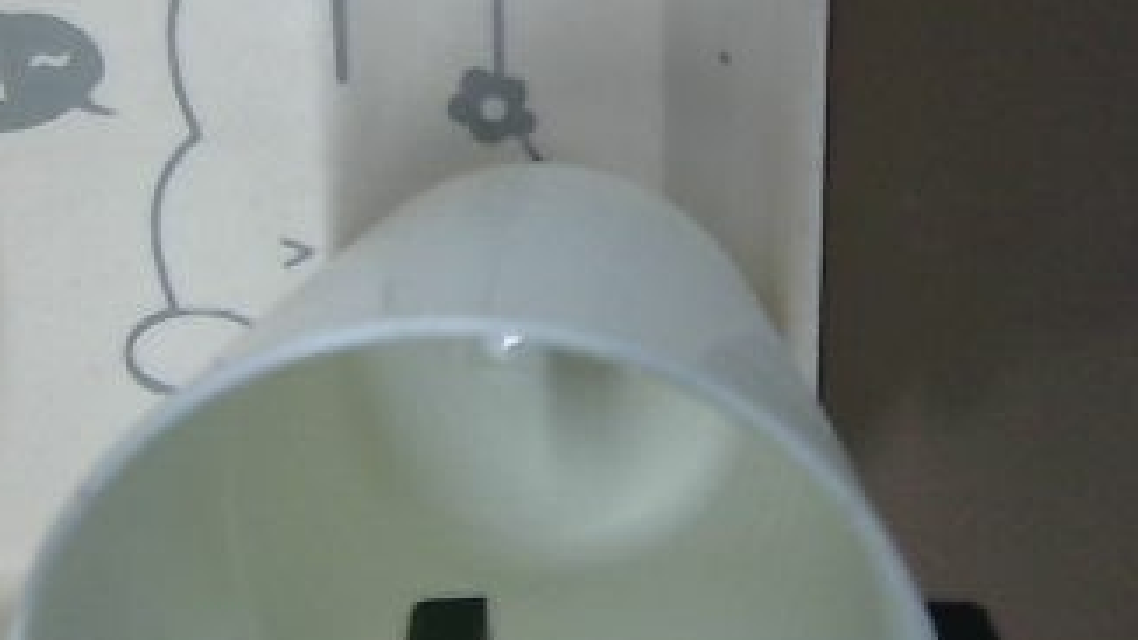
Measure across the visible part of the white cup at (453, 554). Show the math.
Real span ~ 6.9 cm
Edge pixels: (40, 554), (898, 554)
Span in the image = 898 - 40 = 858 px
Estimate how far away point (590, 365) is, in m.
0.21
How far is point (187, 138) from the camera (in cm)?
20.7
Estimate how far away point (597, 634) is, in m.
0.20
